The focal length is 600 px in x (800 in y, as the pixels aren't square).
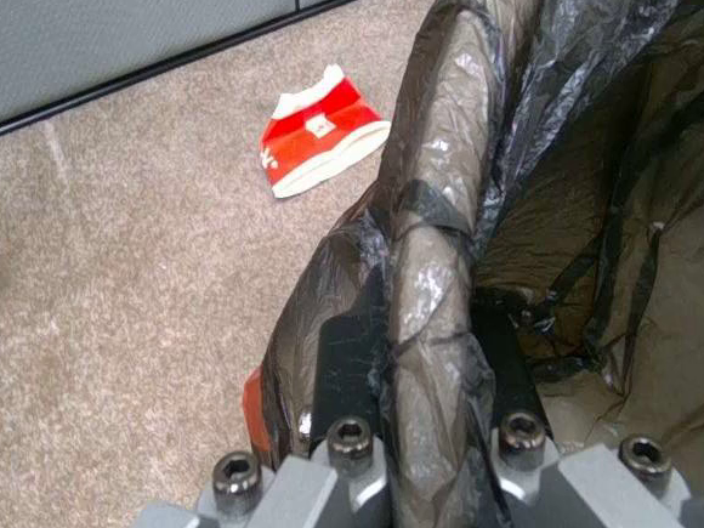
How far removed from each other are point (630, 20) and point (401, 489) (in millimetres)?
102

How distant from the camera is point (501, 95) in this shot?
12.4cm

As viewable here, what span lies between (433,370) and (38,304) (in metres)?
0.56

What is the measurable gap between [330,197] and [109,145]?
27.0 centimetres

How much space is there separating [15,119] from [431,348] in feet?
2.47

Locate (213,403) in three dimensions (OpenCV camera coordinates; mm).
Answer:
(-119, 90, 511)

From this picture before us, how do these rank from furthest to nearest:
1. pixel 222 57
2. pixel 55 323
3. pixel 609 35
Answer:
pixel 222 57, pixel 55 323, pixel 609 35

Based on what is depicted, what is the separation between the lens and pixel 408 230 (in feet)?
0.38

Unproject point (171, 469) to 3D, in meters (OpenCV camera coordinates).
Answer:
(-0.145, 0.124, 0.481)

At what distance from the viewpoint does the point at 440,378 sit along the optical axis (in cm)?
10.7

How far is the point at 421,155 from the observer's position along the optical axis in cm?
11.9

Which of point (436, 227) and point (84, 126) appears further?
point (84, 126)

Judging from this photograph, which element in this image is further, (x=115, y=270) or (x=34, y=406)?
(x=115, y=270)

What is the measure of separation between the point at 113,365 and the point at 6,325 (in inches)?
4.61

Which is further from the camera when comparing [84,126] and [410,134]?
[84,126]

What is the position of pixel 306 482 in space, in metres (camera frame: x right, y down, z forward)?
(-0.007, 0.025, 0.091)

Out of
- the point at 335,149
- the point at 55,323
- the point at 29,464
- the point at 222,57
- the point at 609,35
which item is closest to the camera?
the point at 609,35

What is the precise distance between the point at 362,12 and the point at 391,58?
97mm

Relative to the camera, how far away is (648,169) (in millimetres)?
216

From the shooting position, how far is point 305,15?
0.83m

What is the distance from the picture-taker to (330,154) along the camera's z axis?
2.158 feet

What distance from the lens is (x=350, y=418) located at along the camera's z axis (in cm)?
10.6

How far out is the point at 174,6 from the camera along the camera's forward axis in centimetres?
73.9
